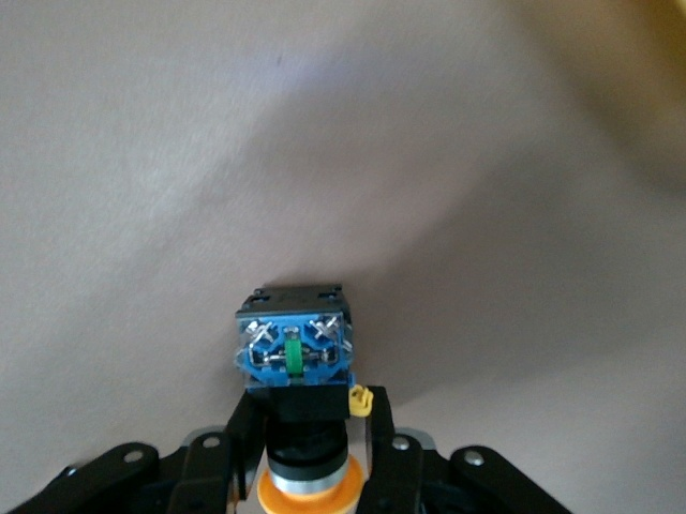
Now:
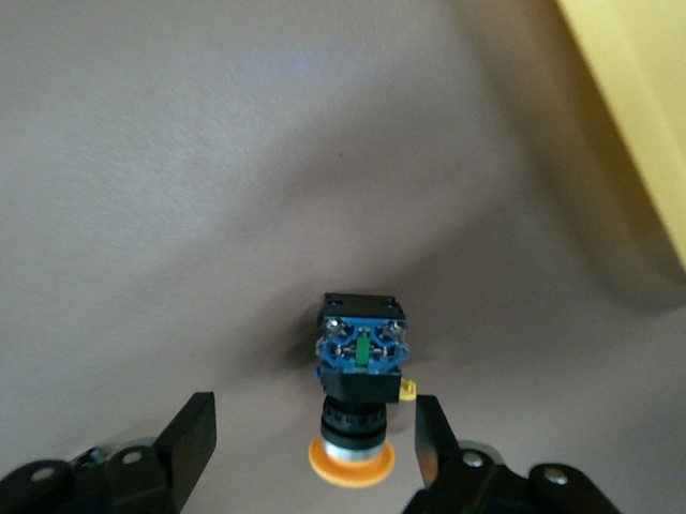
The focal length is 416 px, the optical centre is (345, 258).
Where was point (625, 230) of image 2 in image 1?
[663, 93]
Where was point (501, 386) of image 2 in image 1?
[534, 322]
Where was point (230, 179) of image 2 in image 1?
[155, 116]
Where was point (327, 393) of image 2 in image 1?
moved
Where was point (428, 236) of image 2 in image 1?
[408, 145]
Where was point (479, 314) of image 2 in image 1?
[491, 235]
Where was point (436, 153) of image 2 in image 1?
[399, 36]
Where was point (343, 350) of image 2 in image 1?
moved
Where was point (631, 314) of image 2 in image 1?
out of view
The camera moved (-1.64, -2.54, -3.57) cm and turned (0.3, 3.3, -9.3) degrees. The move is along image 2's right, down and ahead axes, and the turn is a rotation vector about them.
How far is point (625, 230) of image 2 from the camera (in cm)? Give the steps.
Same point in image 1: (663, 93)
Lens distortion: small
Without the rotation = (663, 93) rotated by (-0.3, -3.3, 9.3) degrees = (647, 152)
Parallax in y = 152 - 230 = -78 px
Pixels from centre = 152 - 258 = -106 px
Depth = (focal length * move down - pixels from centre * move ahead) / parallax = (416 * (-2.54) - (-106) * (-3.57)) / (-78) = (-1056.64 - 378.42) / (-78) = -1435.06 / (-78) = 18.4 cm
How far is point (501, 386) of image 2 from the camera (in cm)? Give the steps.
Same point in image 1: (534, 322)
Lens distortion: small
Without the rotation = (534, 322) rotated by (-0.3, -3.3, 9.3) degrees = (493, 350)
Parallax in y = 350 - 386 = -36 px
Pixels from centre = 350 - 258 = 92 px
Depth = (focal length * move down - pixels from centre * move ahead) / parallax = (416 * (-2.54) - 92 * (-3.57)) / (-36) = (-1056.64 - (-328.44)) / (-36) = -728.2 / (-36) = 20.2 cm
